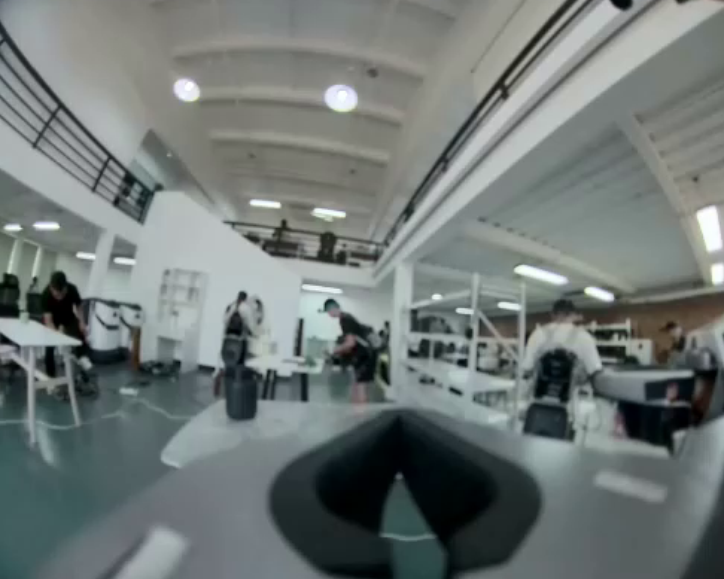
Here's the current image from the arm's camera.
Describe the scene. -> A wide-angle view shows a large, bright indoor workspace with white walls, a high ceiling and railed upper levels. Several people stand around at tables and shelves on a greenish floor. A dark gripper-like part and a grey surface fill the foreground.
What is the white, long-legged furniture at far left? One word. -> Table
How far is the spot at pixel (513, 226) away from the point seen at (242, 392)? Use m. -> 3.22
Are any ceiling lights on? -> Yes, several are lit.
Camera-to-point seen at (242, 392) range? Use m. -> 0.81
